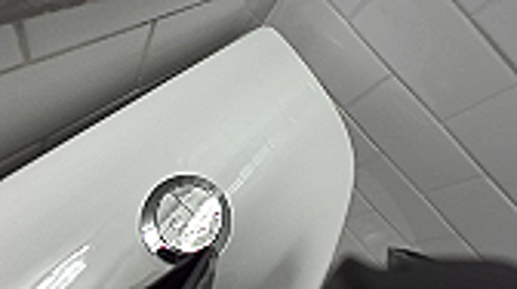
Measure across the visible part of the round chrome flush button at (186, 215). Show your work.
Physical size ≈ 6.7 cm
Opposite edges: (143, 215), (229, 215)
Apparent size = 229 - 143 = 86 px
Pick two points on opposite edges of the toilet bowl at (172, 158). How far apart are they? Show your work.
Physical size ≈ 29.5 cm
Opposite edges: (41, 158), (352, 158)
Apparent size = 352 - 41 = 311 px
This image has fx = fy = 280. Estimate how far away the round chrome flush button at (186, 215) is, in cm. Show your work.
Depth = focal length · physical size / apparent size = 280 · 6.7 / 86 = 21.8 cm
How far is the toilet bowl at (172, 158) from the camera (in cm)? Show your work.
Depth = focal length · physical size / apparent size = 280 · 29.5 / 311 = 26.6 cm
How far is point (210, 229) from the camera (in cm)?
22.0
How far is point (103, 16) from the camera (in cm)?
16.2
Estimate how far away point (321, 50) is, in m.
0.394
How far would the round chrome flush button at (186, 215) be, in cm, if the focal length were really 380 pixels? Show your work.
Depth = focal length · physical size / apparent size = 380 · 6.7 / 86 = 29.6 cm
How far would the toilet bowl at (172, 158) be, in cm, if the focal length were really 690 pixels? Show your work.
Depth = focal length · physical size / apparent size = 690 · 29.5 / 311 = 65.5 cm
